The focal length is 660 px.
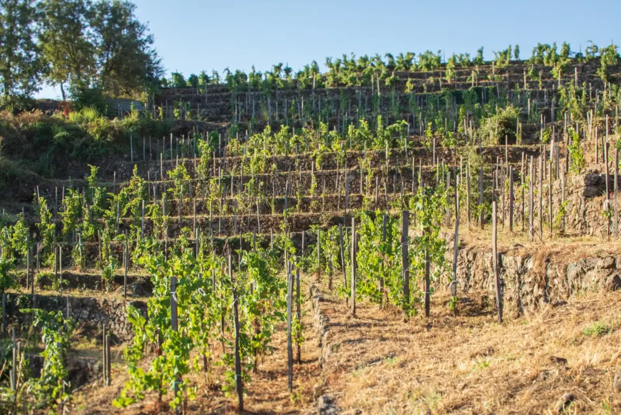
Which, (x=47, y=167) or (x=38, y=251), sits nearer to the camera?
(x=38, y=251)

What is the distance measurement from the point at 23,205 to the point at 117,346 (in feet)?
41.0

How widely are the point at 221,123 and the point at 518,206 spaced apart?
56.7 ft

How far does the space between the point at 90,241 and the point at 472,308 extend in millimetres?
13660

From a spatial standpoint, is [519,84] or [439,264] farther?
[519,84]

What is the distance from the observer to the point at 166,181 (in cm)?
2359

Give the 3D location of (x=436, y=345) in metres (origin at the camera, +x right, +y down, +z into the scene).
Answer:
(1.70, 1.85, 8.88)

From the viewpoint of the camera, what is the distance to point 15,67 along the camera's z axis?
31766 millimetres

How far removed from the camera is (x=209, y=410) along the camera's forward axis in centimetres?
793

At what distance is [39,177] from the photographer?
25.2 metres

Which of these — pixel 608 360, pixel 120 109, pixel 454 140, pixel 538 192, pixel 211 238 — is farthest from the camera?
pixel 120 109

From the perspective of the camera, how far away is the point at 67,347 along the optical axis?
1083 cm

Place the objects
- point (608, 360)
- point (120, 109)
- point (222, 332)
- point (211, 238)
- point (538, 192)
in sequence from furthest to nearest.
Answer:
point (120, 109)
point (211, 238)
point (538, 192)
point (222, 332)
point (608, 360)

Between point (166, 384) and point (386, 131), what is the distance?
1667 centimetres

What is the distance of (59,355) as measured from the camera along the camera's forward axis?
8492 mm

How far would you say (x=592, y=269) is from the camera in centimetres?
956

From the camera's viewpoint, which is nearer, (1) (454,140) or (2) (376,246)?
(2) (376,246)

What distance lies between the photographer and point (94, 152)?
27547 mm

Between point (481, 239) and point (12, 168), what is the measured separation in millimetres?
19225

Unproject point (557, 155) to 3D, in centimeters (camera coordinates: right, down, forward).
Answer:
(601, -127, 1605)

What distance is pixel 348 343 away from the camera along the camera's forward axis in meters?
9.31

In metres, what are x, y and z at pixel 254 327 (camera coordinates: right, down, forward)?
(-0.91, 1.97, 10.87)

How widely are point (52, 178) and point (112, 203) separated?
5.91 m
